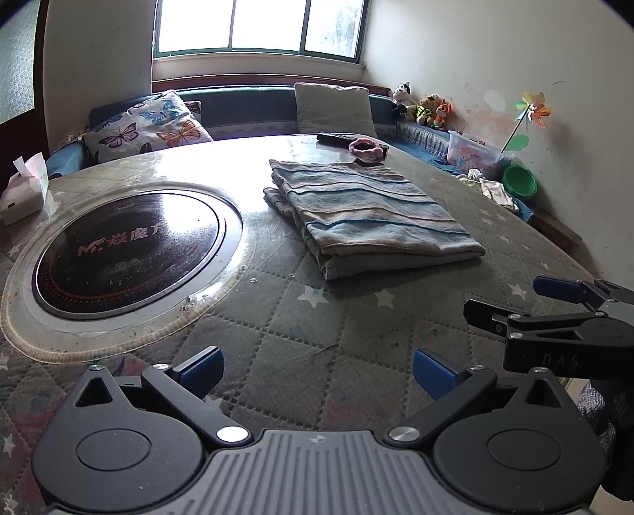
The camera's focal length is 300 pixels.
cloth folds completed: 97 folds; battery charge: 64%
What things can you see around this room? I can see a table with a round black panel, a folded striped cloth, a tissue box, cushions, stuffed toys, a pinwheel, a plastic bin and black gripper jaws with blue tips.
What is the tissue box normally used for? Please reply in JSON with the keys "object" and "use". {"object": "tissue box", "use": "holding and dispensing paper tissues"}
Roughly how far is the round black cooktop seen at column 131, row 254 from the dark remote seen at column 337, row 139 in the actual scene? approx 50.8 centimetres
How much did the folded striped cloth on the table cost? I can't tell what the striped cloth cost from a photo.
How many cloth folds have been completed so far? So far, 97 folds have been completed.
What distance separates point column 177, row 304 from the camera? I'd estimate 20.2 centimetres.
